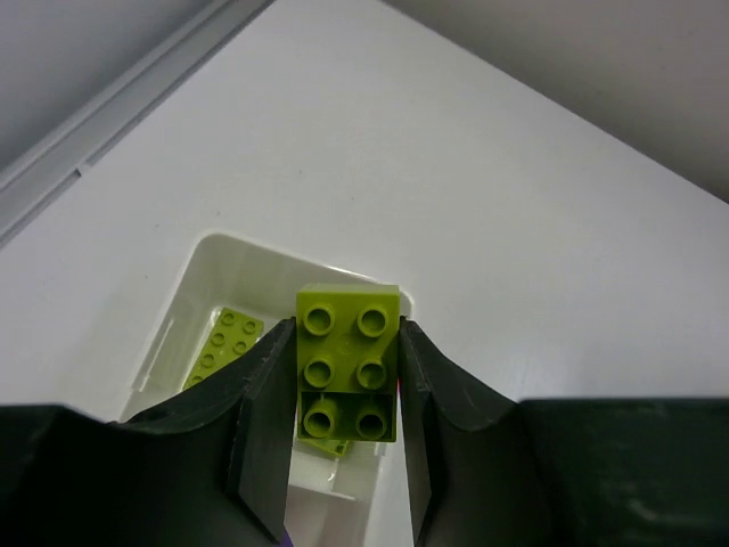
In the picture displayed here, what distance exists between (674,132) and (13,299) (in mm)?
724

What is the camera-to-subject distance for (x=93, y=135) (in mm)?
375

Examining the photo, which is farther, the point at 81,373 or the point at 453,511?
the point at 81,373

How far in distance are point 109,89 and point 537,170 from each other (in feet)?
1.421

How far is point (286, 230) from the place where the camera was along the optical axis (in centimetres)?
38.3

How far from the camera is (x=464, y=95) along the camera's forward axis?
20.23 inches

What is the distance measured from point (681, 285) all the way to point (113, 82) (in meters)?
0.606

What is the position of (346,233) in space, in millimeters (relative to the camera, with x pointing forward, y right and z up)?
(397, -19, 36)

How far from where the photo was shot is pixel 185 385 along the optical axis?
295mm

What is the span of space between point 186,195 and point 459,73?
34.8 centimetres

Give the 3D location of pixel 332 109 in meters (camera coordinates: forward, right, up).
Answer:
(0.452, -0.037, 0.167)

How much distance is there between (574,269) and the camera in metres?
0.447

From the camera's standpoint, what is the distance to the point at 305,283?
0.298 metres

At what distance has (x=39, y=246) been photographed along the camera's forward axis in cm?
32.6

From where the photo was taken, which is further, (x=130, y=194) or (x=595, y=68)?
(x=595, y=68)

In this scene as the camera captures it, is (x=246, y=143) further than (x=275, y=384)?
Yes

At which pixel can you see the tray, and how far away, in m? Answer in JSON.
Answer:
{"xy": [206, 256], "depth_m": 0.278}

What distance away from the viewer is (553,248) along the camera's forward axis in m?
0.451
